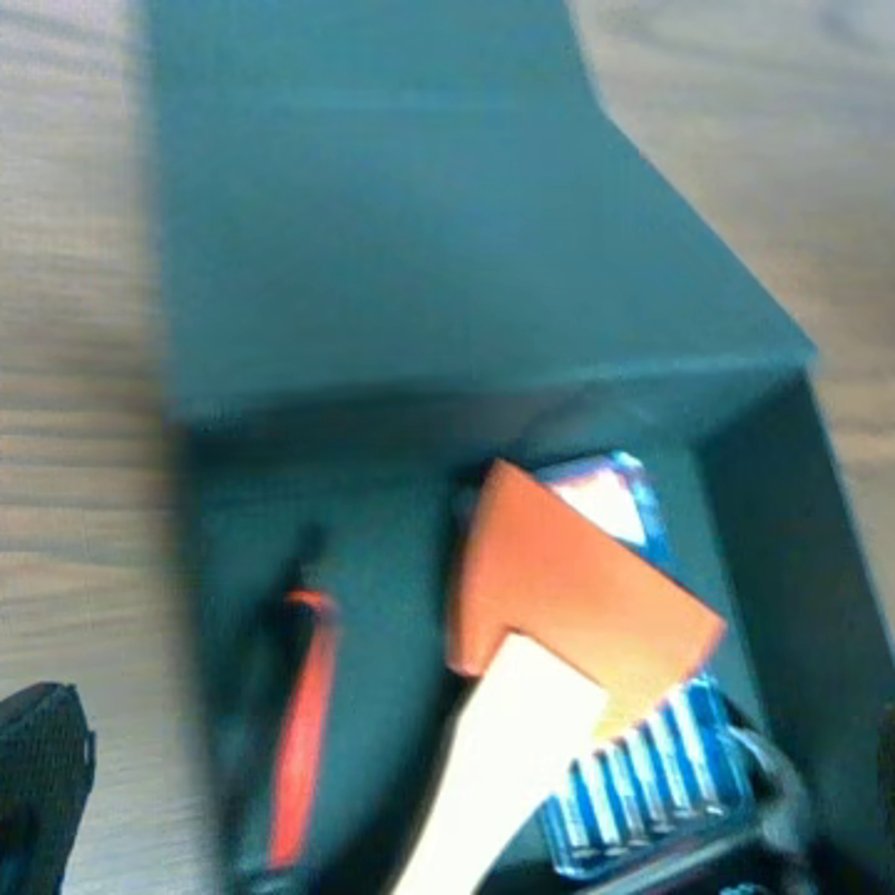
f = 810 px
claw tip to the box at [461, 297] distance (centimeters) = 17.3
